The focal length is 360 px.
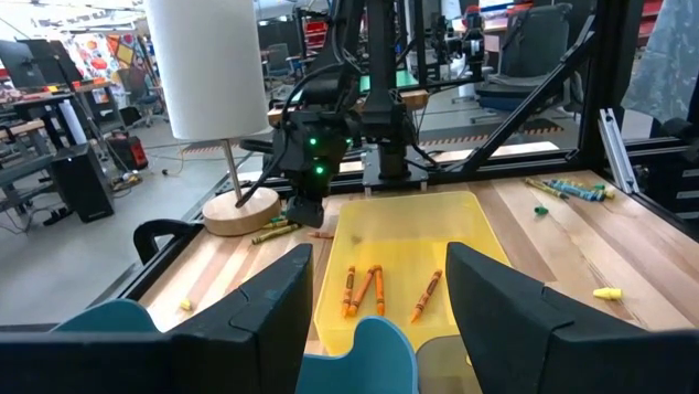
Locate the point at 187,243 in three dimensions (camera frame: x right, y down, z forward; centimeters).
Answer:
(-28.3, 8.1, 62.4)

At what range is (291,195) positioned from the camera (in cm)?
53.8

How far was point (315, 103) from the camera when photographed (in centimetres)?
51.0

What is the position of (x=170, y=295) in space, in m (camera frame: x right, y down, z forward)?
(-0.249, 0.136, 0.493)

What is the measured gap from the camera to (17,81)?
3.539 meters

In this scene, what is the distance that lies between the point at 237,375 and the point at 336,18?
0.546 meters

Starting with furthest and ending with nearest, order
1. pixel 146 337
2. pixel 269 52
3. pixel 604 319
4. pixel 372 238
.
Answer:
pixel 269 52 → pixel 372 238 → pixel 604 319 → pixel 146 337

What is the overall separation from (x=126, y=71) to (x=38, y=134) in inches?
91.80

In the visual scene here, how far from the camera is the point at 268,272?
0.082 meters

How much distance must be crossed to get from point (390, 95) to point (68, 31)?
576.8 cm

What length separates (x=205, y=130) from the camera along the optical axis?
53.6 centimetres

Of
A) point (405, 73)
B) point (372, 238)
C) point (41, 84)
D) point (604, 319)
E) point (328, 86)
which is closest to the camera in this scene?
point (604, 319)

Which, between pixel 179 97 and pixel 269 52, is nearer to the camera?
pixel 179 97

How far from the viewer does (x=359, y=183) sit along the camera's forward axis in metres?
0.721

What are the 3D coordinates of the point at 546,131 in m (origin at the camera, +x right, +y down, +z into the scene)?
(1.726, -0.571, 3.111)

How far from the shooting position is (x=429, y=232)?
520 millimetres

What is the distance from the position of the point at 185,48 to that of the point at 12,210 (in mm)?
4079

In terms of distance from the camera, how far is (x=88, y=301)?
2047 millimetres

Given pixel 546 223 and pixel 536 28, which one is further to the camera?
pixel 536 28

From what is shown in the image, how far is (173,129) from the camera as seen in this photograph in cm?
56.4

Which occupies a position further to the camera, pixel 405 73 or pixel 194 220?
pixel 405 73

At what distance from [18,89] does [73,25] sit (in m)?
1.609

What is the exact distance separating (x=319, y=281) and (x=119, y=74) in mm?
5980
